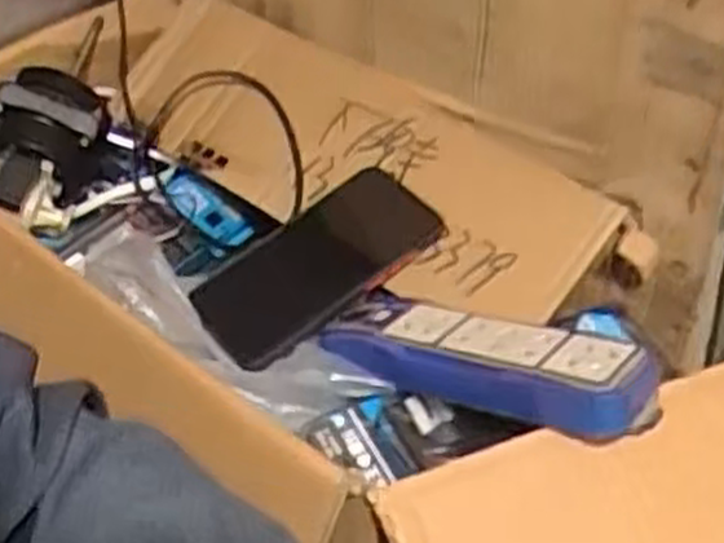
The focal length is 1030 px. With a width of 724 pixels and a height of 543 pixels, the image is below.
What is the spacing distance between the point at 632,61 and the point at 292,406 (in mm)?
278

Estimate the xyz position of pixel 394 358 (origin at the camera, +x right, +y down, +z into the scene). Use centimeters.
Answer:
(1.9, 5.0, 59.7)

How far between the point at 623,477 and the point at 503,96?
0.851 feet

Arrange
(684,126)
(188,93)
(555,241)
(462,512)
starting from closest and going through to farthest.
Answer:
(462,512)
(684,126)
(555,241)
(188,93)

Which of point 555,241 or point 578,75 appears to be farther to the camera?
point 555,241

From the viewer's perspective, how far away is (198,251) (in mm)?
739

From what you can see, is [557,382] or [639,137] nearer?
[557,382]

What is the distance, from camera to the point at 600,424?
0.534 m

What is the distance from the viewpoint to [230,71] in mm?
762

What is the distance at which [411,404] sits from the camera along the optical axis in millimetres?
611

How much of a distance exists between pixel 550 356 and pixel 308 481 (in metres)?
0.145

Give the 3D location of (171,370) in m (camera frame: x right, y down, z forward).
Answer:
(-0.104, 0.054, 0.563)

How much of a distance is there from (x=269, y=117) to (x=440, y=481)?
323 mm

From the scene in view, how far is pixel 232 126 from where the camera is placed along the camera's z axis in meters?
0.744

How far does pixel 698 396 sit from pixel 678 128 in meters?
0.155

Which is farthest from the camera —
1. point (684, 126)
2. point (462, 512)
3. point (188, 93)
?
point (188, 93)

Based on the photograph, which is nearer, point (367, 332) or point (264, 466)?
point (264, 466)

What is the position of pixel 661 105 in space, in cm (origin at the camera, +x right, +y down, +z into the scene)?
(17.3, -9.6, 59.9)

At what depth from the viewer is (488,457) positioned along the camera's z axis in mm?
532

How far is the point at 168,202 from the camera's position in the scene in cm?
73.6

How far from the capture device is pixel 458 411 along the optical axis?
23.74 inches

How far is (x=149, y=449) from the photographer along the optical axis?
1.279 ft

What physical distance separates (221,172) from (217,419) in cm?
23.2
